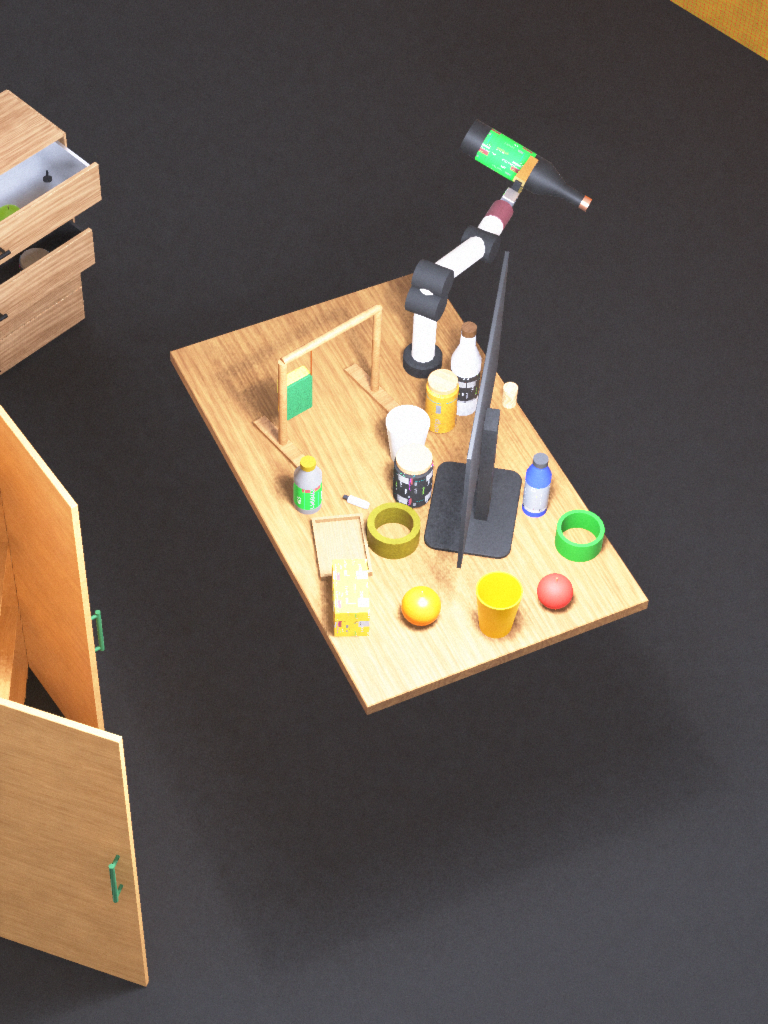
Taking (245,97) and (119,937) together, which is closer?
(119,937)

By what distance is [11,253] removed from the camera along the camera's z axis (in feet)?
17.78

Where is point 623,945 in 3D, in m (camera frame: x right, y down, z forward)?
(0.513, 0.929, 4.935)

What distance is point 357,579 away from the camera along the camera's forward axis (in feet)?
14.14

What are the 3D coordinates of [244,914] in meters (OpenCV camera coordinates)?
(-0.300, 0.866, 4.953)

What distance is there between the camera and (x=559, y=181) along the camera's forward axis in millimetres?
4919

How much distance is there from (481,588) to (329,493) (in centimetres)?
41.7

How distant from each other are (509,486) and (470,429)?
171 millimetres

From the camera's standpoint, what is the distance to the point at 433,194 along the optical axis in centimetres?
634.0

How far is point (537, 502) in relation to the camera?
4.47 meters

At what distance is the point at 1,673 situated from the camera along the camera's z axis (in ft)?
16.48

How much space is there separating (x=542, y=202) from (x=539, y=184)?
1.44 meters

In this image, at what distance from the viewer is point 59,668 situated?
5.08m

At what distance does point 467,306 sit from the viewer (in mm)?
6082

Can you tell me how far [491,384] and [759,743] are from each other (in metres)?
1.33

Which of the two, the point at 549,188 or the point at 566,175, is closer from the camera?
the point at 549,188

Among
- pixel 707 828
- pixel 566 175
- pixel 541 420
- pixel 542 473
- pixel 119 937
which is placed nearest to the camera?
pixel 542 473
